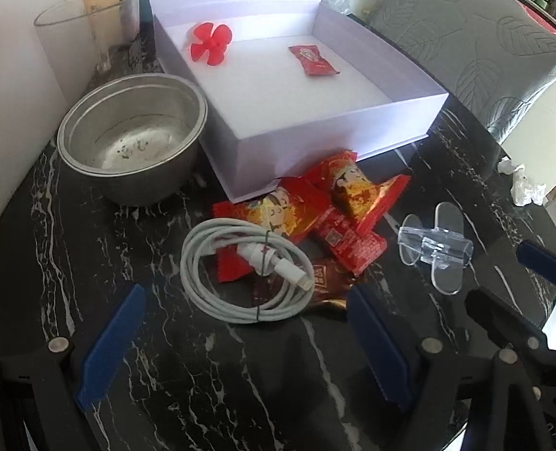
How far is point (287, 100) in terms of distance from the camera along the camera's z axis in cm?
26.3

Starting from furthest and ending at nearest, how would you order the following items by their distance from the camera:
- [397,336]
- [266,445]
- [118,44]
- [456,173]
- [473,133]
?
[473,133]
[456,173]
[118,44]
[266,445]
[397,336]

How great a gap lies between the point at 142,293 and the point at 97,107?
0.489 feet

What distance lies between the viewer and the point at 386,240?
20.5cm

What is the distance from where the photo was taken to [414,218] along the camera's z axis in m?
0.208

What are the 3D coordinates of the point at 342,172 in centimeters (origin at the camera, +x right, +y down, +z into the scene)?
(4.2, -3.4, 18.7)

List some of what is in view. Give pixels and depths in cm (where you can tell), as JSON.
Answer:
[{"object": "coiled white charging cable", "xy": [243, 271]}, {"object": "black marble table", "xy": [209, 396], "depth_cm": 13.7}]

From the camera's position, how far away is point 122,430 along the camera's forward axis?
11.6 cm

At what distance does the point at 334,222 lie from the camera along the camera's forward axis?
0.190 metres

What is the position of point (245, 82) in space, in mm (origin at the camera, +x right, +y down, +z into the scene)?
(-31, -142, 269)

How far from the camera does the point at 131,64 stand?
0.182 metres

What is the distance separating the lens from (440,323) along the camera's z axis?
0.179 metres

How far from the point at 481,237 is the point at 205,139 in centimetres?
25.0

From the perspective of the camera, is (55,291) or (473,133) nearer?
(55,291)

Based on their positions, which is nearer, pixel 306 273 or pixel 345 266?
pixel 306 273

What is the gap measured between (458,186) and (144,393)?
0.302 metres

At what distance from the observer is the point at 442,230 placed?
0.634ft

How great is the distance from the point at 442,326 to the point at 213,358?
0.154 metres
